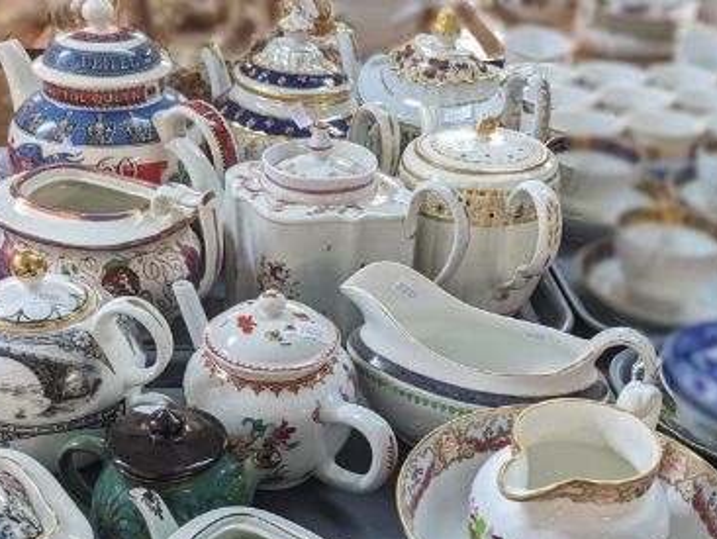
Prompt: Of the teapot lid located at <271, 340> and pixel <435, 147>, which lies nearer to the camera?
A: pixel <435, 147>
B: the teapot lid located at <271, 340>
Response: B

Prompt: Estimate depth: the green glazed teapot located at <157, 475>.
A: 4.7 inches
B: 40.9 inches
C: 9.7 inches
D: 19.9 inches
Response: B

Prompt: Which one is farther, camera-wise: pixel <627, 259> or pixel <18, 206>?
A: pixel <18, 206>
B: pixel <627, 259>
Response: A

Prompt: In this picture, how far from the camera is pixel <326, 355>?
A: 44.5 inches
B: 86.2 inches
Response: A

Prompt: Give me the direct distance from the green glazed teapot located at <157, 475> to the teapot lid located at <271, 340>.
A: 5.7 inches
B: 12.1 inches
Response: A

